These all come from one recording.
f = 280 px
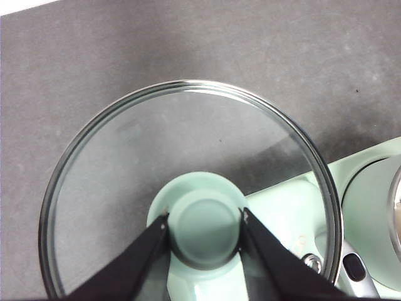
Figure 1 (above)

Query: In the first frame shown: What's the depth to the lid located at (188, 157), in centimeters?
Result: 39.7 cm
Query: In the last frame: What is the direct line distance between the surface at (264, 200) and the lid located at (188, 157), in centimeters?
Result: 13.4 cm
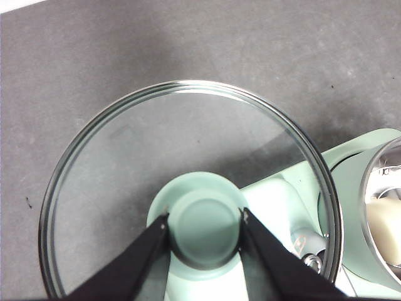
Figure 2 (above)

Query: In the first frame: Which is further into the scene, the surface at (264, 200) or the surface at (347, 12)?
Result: The surface at (347, 12)
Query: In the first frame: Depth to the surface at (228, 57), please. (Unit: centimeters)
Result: 43.5 cm
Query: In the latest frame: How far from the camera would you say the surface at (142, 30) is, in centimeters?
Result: 43.4 cm
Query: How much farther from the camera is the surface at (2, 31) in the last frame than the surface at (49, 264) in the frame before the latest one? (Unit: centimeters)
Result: 27.3 cm
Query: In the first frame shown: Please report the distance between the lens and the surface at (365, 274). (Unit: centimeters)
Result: 25.3 cm
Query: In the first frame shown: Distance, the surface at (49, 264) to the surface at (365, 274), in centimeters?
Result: 25.1 cm
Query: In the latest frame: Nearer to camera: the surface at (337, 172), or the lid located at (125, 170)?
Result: The surface at (337, 172)
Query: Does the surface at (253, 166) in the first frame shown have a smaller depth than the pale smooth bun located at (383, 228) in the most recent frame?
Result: Nope
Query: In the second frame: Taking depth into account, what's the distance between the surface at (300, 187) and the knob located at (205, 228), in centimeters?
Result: 26.0 cm
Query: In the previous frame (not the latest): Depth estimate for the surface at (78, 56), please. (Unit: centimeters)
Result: 41.9 cm
